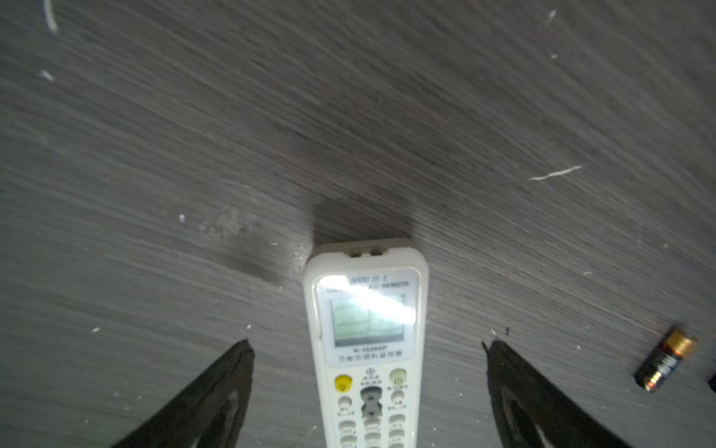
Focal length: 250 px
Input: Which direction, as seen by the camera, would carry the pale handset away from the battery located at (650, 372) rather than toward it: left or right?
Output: left
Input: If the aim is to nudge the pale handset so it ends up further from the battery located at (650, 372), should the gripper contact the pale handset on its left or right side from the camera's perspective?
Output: right
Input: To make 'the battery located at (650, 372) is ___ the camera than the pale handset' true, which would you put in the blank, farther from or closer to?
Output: farther from
